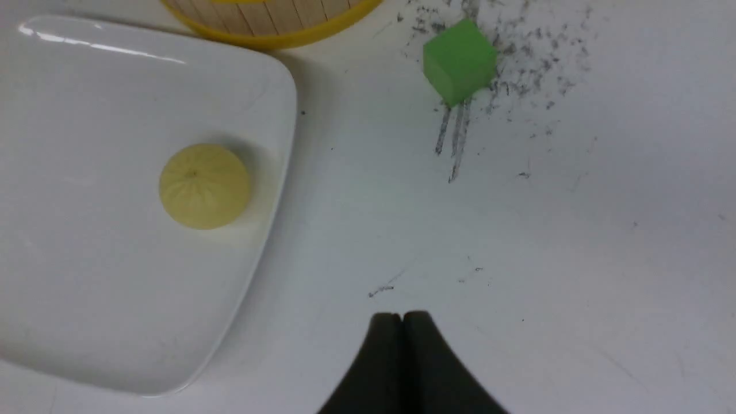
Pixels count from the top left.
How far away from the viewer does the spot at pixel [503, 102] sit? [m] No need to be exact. 0.36 meters
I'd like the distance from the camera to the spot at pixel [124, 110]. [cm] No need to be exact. 38 centimeters
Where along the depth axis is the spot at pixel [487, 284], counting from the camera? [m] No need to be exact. 0.32 meters
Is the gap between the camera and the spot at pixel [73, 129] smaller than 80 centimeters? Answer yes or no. yes
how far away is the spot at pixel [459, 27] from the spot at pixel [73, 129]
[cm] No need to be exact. 28 centimeters
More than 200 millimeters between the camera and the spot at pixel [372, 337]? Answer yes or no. no
